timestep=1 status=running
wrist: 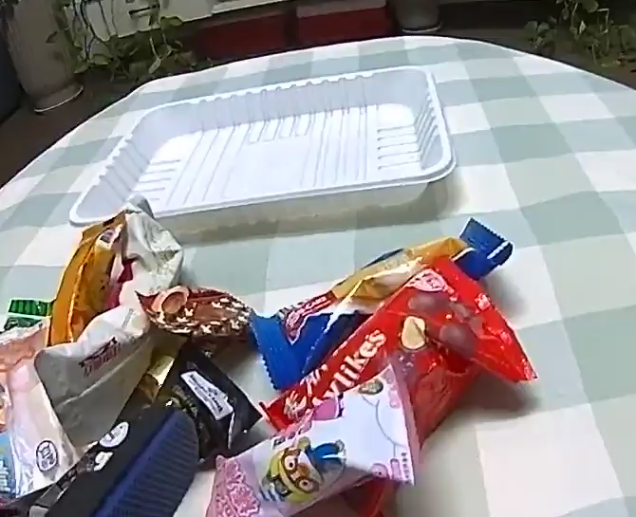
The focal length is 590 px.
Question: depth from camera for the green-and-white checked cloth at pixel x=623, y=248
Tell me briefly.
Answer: Estimated at 0.304 m.

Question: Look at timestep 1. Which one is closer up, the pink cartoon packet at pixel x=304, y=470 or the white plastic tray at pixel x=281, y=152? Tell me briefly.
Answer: It's the pink cartoon packet.

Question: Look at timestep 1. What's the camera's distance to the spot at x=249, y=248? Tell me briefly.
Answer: The camera is 0.380 m from the spot at x=249, y=248.

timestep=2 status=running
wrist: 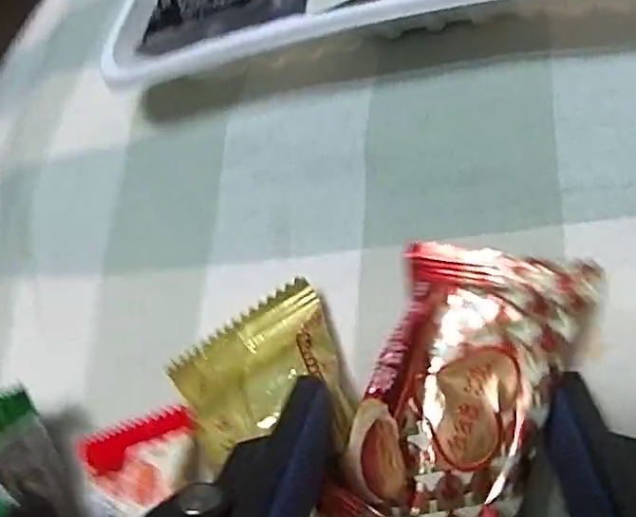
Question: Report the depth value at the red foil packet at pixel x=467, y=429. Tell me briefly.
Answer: Estimated at 0.111 m.

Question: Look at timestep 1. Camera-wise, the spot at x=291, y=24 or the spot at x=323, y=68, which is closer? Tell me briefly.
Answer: The spot at x=323, y=68.

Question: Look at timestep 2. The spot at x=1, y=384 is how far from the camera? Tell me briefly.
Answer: 0.231 m from the camera.

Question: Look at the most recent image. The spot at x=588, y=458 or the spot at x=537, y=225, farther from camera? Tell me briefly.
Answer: The spot at x=537, y=225, by depth.

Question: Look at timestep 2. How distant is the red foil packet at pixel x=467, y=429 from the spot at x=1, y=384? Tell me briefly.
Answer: They're about 0.213 m apart.

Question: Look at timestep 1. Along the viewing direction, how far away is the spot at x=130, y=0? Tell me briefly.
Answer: Around 1.943 m.

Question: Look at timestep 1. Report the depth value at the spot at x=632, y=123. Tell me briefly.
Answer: Close to 0.418 m.

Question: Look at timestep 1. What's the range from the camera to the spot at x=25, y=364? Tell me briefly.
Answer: The spot at x=25, y=364 sits about 0.279 m away.

